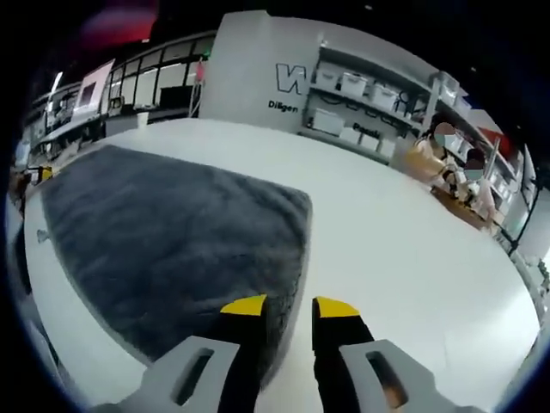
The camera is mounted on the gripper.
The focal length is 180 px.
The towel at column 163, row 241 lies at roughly 16.1 centimetres from the camera.
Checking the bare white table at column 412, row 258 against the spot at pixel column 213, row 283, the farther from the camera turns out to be the bare white table at column 412, row 258.
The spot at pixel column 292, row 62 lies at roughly 197.5 centimetres from the camera.
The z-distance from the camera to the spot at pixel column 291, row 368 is 9.5 centimetres.
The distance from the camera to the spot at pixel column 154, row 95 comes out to 286.3 centimetres.
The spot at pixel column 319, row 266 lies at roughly 18.9 centimetres from the camera.
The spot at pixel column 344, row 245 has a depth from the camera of 23.0 centimetres.
